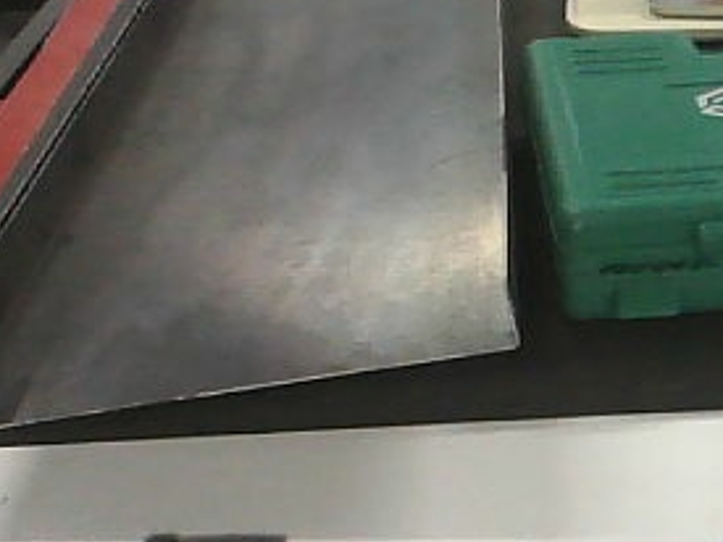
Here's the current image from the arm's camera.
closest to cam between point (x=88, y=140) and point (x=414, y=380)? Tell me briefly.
From the camera's viewpoint, the closer of point (x=88, y=140) and point (x=414, y=380) is point (x=414, y=380).
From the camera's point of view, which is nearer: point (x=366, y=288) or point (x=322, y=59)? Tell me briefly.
Comparing point (x=366, y=288) and point (x=322, y=59), the smaller distance from the camera belongs to point (x=366, y=288).
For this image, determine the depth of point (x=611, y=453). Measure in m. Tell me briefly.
Along the camera's viewing axis, point (x=611, y=453) is 0.685 meters out.
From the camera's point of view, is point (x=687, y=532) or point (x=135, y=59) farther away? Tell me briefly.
Of point (x=135, y=59) and point (x=687, y=532), the camera is farther from point (x=135, y=59).
